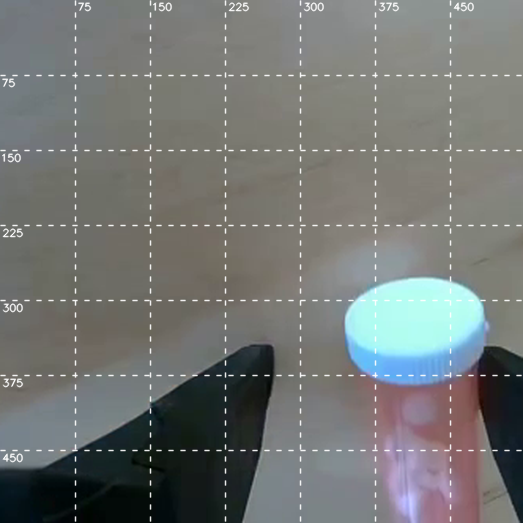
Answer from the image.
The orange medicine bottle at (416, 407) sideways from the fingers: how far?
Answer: 0.7 cm right
